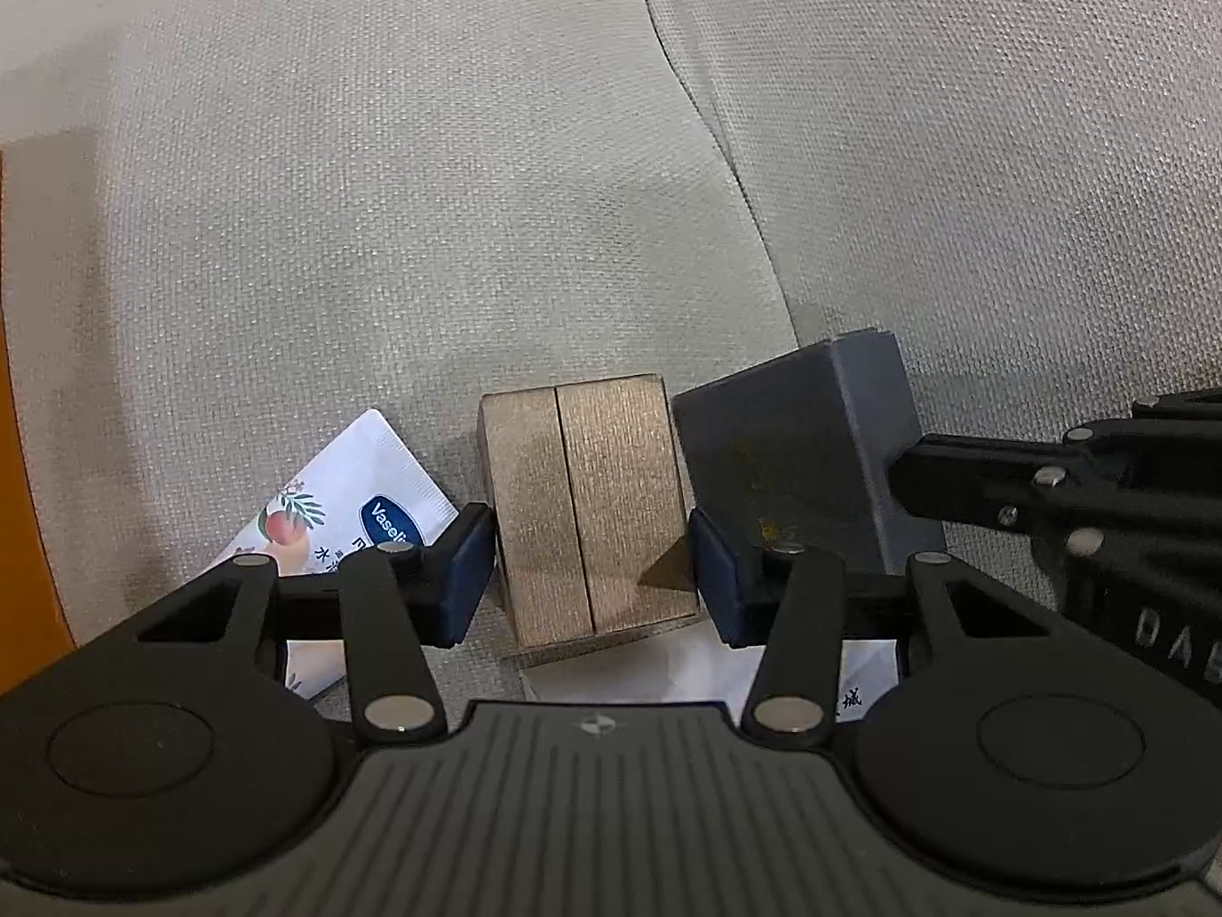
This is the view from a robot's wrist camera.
[request] How far away from the viewer does the tan box sit? In inches, please. No need to be exact.
[reply] 6 inches
